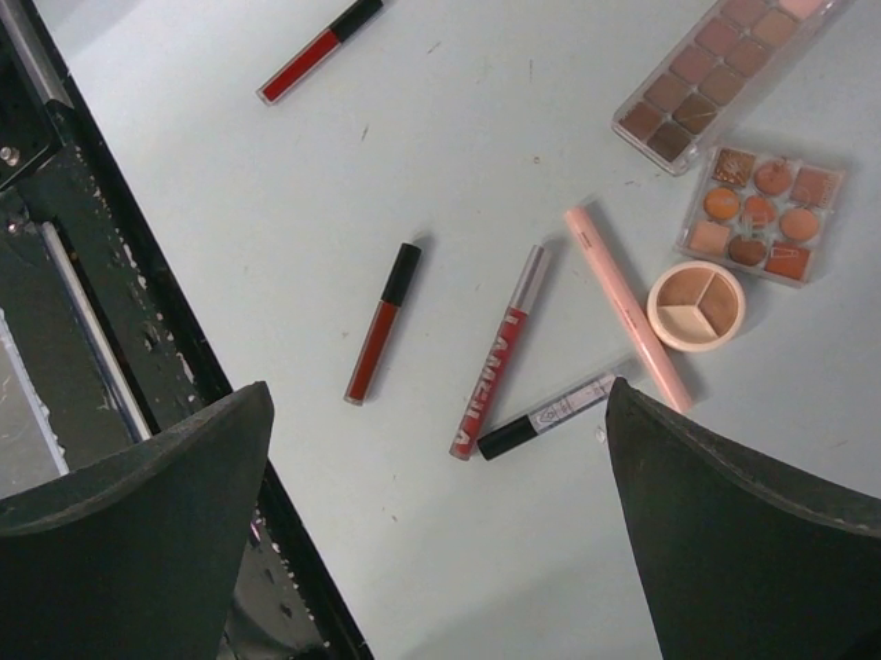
### Suppose the round compact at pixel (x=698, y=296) gets bumped leftward in the photo. Does that move it toward the centre?
yes

### From the camera, which is not to the left of the other, the red gloss tube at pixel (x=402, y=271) or the round compact?
the round compact

